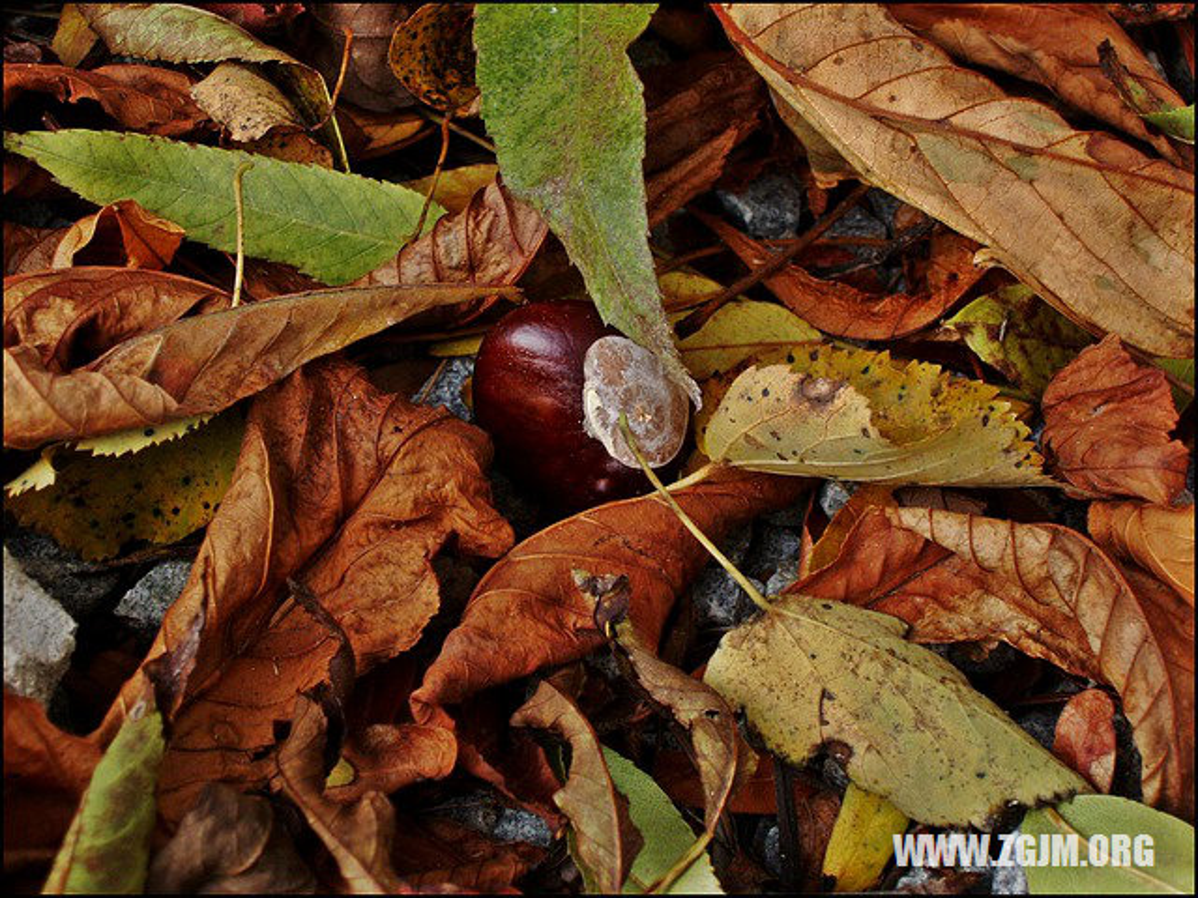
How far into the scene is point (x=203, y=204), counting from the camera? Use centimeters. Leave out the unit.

27.1

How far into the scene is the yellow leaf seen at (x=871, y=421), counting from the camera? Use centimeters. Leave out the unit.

25.2

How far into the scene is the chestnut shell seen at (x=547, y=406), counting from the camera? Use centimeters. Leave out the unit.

26.5

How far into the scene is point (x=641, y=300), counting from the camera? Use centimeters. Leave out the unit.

25.2

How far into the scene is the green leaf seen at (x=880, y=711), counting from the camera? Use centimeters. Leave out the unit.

24.5

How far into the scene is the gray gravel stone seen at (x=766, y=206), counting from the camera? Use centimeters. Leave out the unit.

30.1

